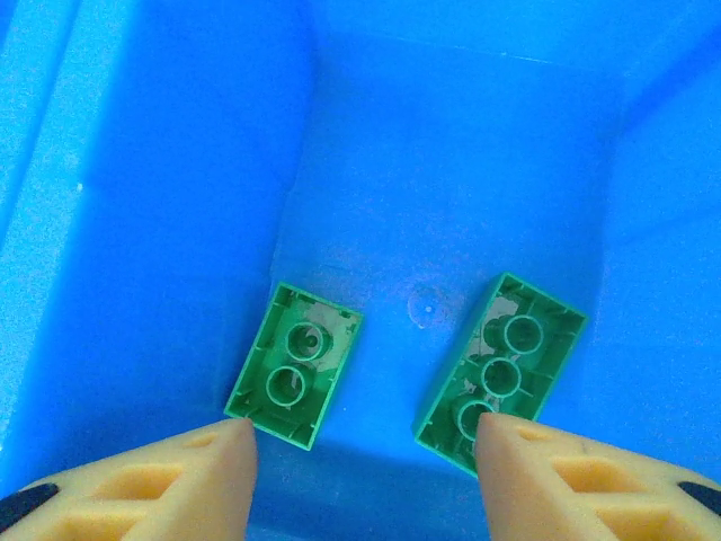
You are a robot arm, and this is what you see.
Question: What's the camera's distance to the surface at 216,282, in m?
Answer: 0.123 meters

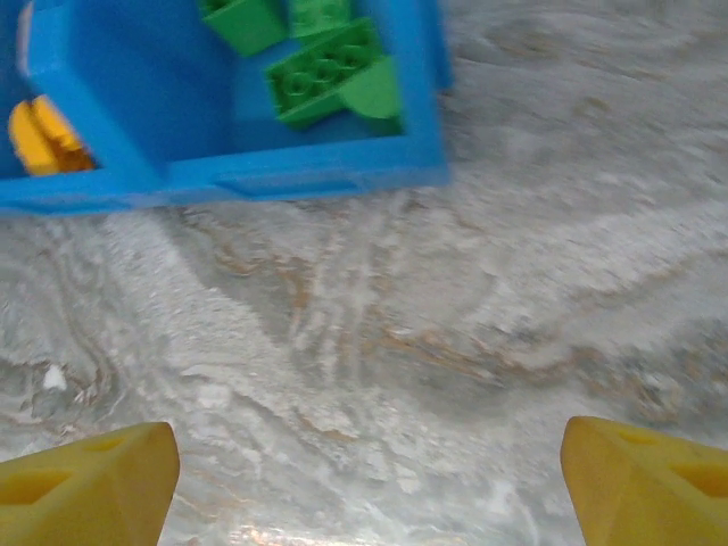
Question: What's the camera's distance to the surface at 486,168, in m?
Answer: 0.230 meters

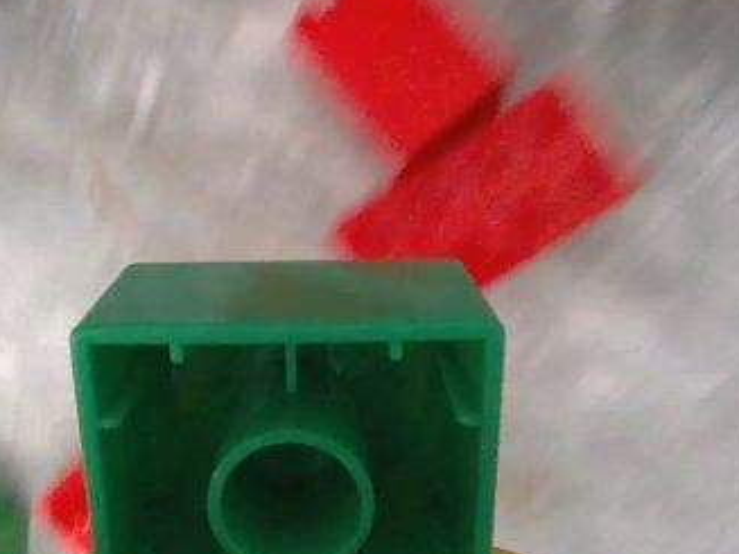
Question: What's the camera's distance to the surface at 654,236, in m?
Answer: 0.215 meters

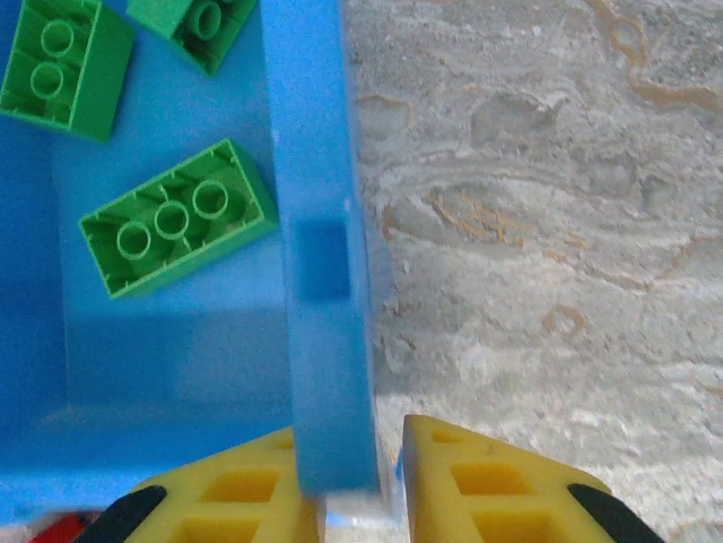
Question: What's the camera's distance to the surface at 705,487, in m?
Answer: 0.156 meters

